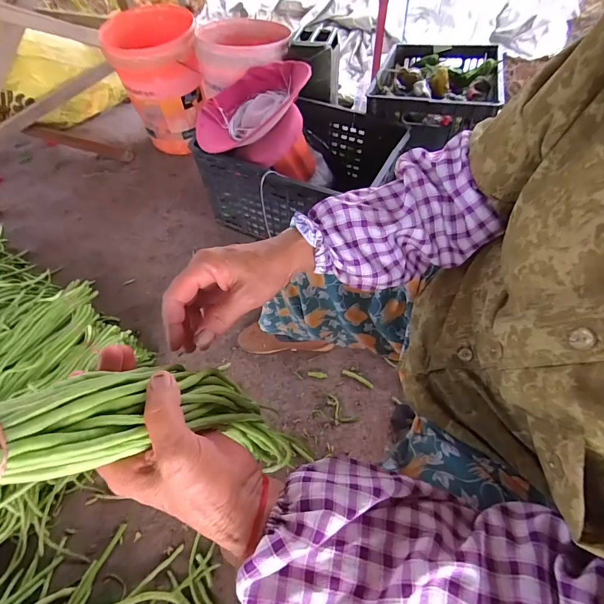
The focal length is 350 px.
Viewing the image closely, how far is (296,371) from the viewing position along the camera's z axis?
2.643 ft

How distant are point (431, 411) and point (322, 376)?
0.454 m

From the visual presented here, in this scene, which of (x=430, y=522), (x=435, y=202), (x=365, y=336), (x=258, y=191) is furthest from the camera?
(x=258, y=191)

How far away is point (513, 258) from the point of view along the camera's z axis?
10.08 inches

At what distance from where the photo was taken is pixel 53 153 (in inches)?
50.72

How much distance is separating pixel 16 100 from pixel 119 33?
42.1 centimetres

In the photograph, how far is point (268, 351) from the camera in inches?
32.69

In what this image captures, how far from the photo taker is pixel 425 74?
1150 millimetres

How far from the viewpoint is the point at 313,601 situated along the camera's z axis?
0.657 feet

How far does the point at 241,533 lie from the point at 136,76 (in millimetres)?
1345

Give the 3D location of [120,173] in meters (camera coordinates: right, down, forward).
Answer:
(-0.650, -0.458, 1.262)

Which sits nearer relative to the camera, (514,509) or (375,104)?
(514,509)

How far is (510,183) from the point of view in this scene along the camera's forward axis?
11.27 inches

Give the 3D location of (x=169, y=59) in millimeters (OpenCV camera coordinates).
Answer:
(-408, -744, 1082)

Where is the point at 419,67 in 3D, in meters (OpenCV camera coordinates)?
(0.391, -0.782, 1.177)

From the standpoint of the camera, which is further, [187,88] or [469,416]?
[187,88]

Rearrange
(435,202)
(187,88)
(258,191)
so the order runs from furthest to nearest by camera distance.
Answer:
1. (187,88)
2. (258,191)
3. (435,202)

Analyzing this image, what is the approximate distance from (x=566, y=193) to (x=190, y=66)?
4.091 ft

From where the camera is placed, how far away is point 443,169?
1.087ft

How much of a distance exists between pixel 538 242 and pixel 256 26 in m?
1.333

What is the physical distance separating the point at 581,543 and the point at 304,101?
1094 millimetres

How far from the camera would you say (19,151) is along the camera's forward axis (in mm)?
1329

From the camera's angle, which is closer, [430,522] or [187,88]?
[430,522]
